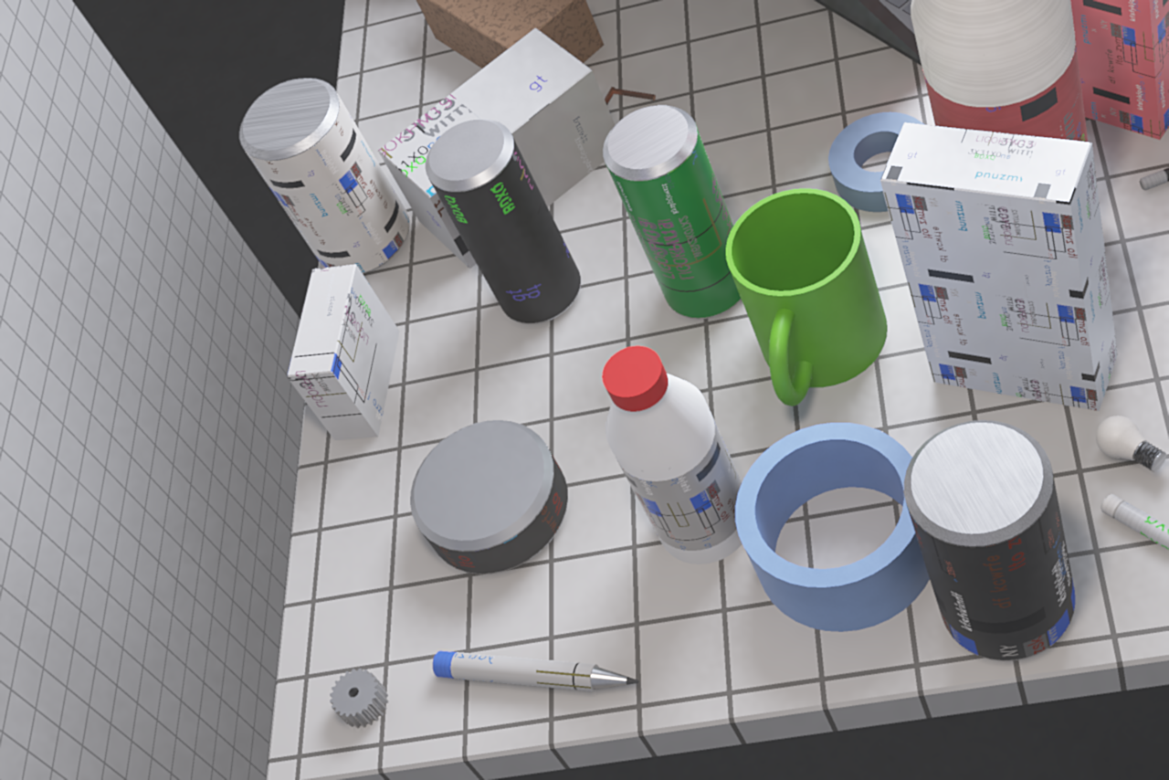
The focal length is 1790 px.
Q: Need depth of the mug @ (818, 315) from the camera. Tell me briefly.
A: The mug @ (818, 315) lies at roughly 94.9 centimeters from the camera.
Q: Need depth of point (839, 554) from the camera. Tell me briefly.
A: Point (839, 554) lies at roughly 93.7 centimeters from the camera.
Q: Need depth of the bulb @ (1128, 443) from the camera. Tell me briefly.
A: The bulb @ (1128, 443) lies at roughly 90.2 centimeters from the camera.
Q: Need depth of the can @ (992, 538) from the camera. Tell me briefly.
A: The can @ (992, 538) lies at roughly 78.0 centimeters from the camera.
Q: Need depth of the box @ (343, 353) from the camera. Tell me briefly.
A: The box @ (343, 353) lies at roughly 104.2 centimeters from the camera.
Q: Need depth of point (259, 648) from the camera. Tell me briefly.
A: Point (259, 648) lies at roughly 179.3 centimeters from the camera.
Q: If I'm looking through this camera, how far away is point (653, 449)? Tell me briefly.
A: The range from the camera to point (653, 449) is 87.7 centimeters.
